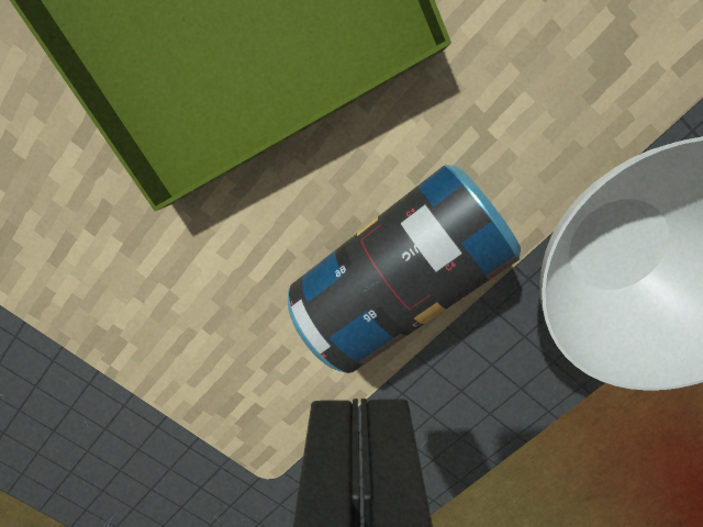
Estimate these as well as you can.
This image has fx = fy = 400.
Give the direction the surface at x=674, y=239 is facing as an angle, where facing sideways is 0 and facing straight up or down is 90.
46 deg
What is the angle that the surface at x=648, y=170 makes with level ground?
51 deg
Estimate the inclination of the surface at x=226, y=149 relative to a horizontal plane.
0 deg
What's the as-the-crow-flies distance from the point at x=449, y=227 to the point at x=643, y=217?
145 mm
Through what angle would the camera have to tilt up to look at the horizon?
70 deg
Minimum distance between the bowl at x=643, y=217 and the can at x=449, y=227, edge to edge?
12 mm
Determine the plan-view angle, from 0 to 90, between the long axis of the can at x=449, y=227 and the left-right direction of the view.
39 deg
